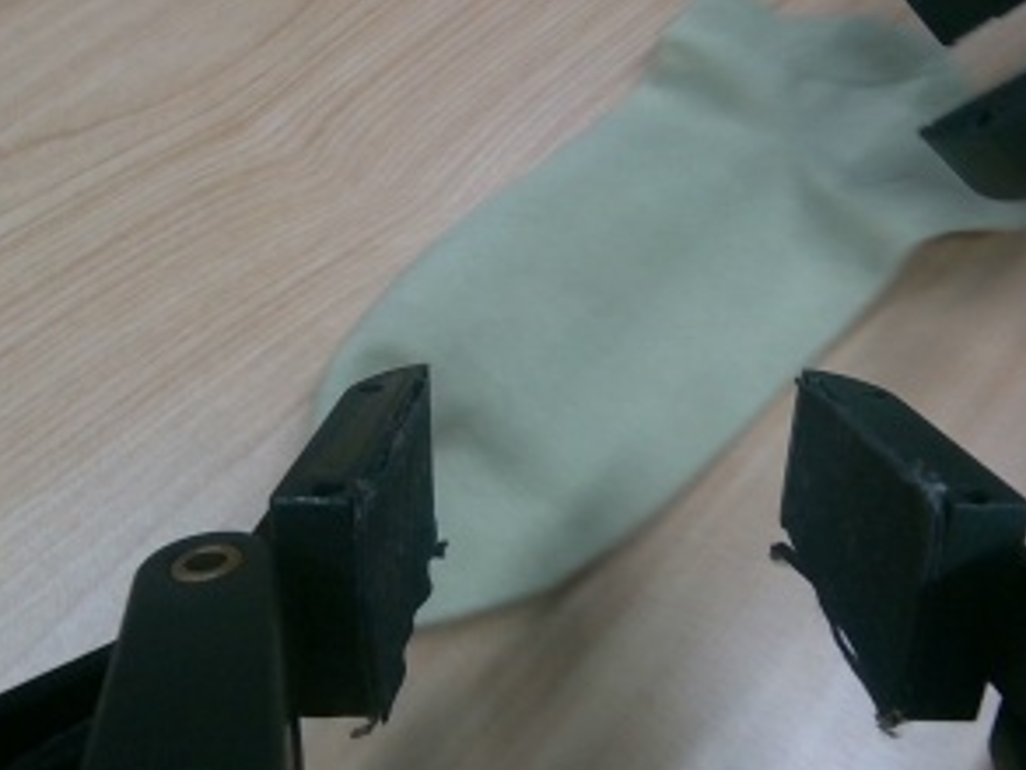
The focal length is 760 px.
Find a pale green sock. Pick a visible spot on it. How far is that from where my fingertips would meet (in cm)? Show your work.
Where the fingertips would meet: pixel (607, 453), depth ≈ 11.4 cm
Pale green sock: pixel (639, 288), depth ≈ 16.7 cm
Forward = object depth − fingertip depth = 16.7 − 11.4 = 5.3 cm
Right of the fingertips ≈ 1.1 cm
Down from the fingertips ≈ -3.3 cm
Straight-line distance = √(forward² + right² + down²) = √(5.3² + 1.1² + (-3.3)²) = 6.3 cm
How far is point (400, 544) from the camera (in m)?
0.087
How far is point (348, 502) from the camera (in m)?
0.072
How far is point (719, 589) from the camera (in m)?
0.145
